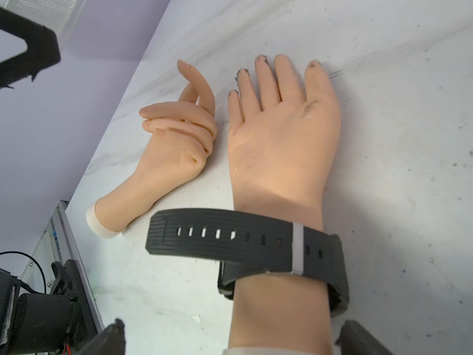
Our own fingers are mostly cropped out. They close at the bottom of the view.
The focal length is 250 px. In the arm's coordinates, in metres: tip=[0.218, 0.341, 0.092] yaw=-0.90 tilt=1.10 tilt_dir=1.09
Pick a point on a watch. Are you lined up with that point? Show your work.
Watch: pixel (257, 244)
Spot straight below the gripper: (247, 336)
Offset right in the image ≈ 0.011 m
Offset up in the image ≈ 0.032 m
Image right, in the arm's axes = (cos(yaw), sin(yaw)) = (cos(-0.90), sin(-0.90)) = (0.622, -0.783)
Image up, in the arm's axes = (-sin(yaw), cos(yaw)) = (0.783, 0.622)
Move = offset right · image right + offset up · image up = 0.011 · (0.622, -0.783) + 0.032 · (0.783, 0.622) = (0.032, 0.011) m
Goal = tip + move = (0.218, 0.341) + (0.032, 0.011) = (0.250, 0.352) m
Distance to move = √(0.032² + 0.011²) = 0.034 m
Lined up (within 0.02 m)? 0.034 ≥ 0.02, so no
